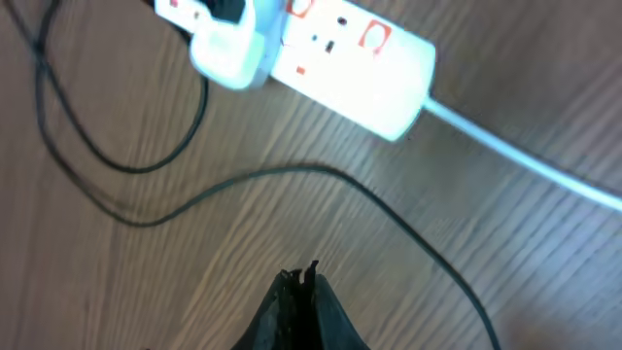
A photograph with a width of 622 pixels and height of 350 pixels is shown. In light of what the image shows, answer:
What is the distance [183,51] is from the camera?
264 mm

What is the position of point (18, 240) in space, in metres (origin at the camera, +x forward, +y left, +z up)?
(0.393, 0.363, -0.084)

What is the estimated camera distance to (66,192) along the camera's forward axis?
347 mm

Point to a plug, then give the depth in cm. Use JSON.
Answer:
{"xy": [225, 44], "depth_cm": 19.2}

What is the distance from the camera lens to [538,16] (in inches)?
7.65

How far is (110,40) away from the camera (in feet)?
0.918

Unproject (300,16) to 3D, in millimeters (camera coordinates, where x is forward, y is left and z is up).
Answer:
(205, 5, 103)

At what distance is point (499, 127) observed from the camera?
21.5cm

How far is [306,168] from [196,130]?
0.106 m

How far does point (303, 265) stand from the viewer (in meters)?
0.290

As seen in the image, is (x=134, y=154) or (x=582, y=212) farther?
(x=134, y=154)

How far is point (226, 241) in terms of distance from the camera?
306 mm

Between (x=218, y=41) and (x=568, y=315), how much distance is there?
0.320m

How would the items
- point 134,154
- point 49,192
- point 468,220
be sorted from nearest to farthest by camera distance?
point 468,220 → point 134,154 → point 49,192

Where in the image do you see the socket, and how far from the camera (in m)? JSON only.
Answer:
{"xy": [340, 49], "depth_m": 0.204}

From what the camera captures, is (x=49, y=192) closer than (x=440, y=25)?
No

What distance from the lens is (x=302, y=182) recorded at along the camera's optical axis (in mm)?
267

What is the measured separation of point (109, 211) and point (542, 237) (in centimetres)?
40.1

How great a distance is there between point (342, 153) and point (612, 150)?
176mm
